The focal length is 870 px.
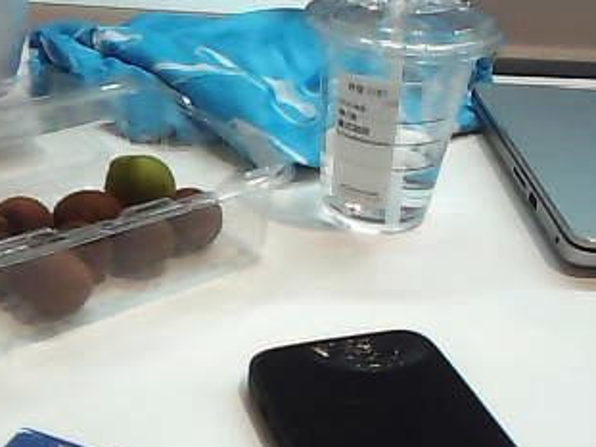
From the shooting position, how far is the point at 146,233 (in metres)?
0.360

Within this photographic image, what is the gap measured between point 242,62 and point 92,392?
0.304 metres

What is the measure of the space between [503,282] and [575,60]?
41.3 cm

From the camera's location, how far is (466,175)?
54.1 cm

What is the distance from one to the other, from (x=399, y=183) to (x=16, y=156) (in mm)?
218

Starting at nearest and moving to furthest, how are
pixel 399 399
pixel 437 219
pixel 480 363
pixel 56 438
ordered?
pixel 56 438, pixel 399 399, pixel 480 363, pixel 437 219

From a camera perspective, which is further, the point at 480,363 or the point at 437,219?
the point at 437,219

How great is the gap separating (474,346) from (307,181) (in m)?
0.171

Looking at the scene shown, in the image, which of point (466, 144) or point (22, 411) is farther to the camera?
point (466, 144)

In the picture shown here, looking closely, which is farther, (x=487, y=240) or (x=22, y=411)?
(x=487, y=240)

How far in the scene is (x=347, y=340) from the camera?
356 millimetres

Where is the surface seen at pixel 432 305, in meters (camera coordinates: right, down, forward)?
(0.063, 0.039, 0.406)

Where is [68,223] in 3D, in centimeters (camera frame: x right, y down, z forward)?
(-10.4, 0.0, 39.0)

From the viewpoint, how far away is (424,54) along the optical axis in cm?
40.8

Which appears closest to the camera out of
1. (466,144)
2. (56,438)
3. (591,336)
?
(56,438)

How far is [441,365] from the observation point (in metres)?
0.348

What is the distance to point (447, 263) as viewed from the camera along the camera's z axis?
0.443 m

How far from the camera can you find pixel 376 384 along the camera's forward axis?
1.091ft

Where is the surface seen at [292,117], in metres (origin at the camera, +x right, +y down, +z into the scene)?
(-0.004, -0.064, 0.538)

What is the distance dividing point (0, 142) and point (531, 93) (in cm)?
35.3

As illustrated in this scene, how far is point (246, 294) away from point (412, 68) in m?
0.130

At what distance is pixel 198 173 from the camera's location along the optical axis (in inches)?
20.03

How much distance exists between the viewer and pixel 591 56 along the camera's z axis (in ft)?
2.582
